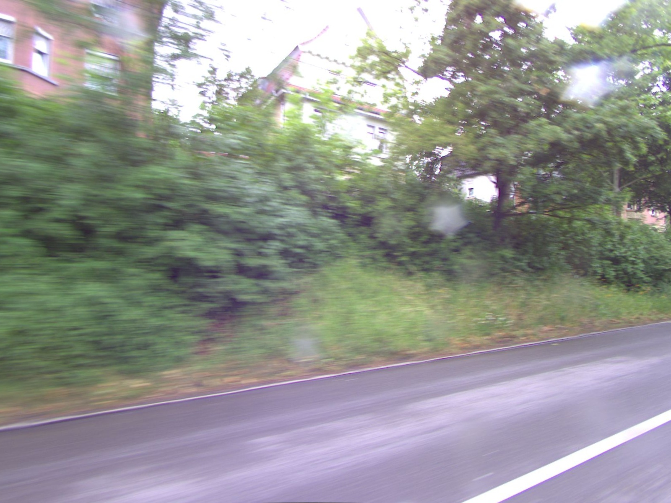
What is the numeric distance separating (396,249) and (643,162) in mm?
17978

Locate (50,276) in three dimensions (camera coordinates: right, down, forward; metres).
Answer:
(-3.75, 0.31, 5.23)

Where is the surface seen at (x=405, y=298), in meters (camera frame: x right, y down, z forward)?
(1.48, 0.95, 8.87)

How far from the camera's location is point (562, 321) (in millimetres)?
10478

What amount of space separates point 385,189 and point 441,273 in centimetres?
254

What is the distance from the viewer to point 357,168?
12174 millimetres

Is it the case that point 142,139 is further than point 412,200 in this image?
No

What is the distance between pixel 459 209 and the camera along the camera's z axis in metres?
13.6

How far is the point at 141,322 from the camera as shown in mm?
5242

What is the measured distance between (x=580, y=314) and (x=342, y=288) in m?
6.91

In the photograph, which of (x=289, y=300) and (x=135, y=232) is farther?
(x=289, y=300)

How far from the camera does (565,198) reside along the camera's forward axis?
1155 centimetres

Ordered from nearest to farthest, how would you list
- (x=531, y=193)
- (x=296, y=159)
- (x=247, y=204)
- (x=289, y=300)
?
(x=247, y=204)
(x=289, y=300)
(x=296, y=159)
(x=531, y=193)

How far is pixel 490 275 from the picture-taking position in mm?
11365

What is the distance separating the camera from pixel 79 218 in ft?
18.8

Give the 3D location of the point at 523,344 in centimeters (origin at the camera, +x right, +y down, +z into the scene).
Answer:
(384, 184, 867)

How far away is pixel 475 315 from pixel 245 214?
550 centimetres

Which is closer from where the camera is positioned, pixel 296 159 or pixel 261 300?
pixel 261 300

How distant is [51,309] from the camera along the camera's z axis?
4.67 meters

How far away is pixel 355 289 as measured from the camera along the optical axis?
8.57 meters

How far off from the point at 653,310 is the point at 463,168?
836 centimetres

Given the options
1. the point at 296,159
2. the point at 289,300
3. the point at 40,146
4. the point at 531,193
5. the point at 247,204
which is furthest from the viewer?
the point at 531,193

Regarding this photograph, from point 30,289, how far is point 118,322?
106 centimetres
